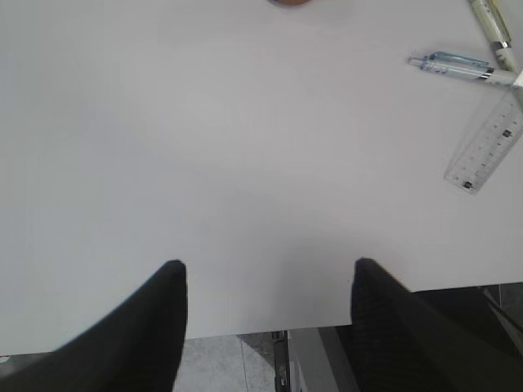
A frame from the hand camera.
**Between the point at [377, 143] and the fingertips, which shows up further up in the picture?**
the point at [377, 143]

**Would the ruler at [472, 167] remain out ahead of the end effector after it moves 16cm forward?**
yes

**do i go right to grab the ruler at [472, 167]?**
yes

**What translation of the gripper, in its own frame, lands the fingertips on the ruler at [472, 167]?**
right: 17.2cm, down: 3.7cm, forward: 21.9cm

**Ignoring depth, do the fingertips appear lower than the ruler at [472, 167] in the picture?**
yes

